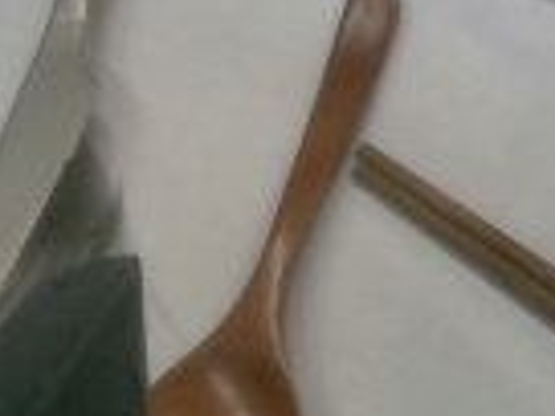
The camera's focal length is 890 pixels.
Query: How far away from the viewer does the point at (544,189) sit (inches)? Format: JSON
Result: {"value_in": 8.8}
Query: How far away from the viewer does the point at (365,360) sit (inches)? Format: JSON
Result: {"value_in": 8.1}
Query: How far away from the viewer does the point at (393,157) sit (inches)? Format: JSON
Result: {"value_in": 9.2}
Query: How far away from the viewer does the brown chopsticks at (520,271) sit (inches)? Format: JSON
Result: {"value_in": 8.3}
Query: How far away from the viewer does the knife at (30,140) sit (inches)? Format: JSON
Result: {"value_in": 9.0}
Query: How far away from the viewer does the wooden spoon at (259,356) sit (inches)? Format: JSON
Result: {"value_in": 7.7}
Query: Could you check which is nearer to the camera, the point at (475,324) or the point at (91,71)? Format: JSON
Result: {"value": "point at (475,324)"}
Query: What distance is there between the wooden spoon at (259,356) and the knife at (30,140) (inches)? Format: JSON
Result: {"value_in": 3.3}
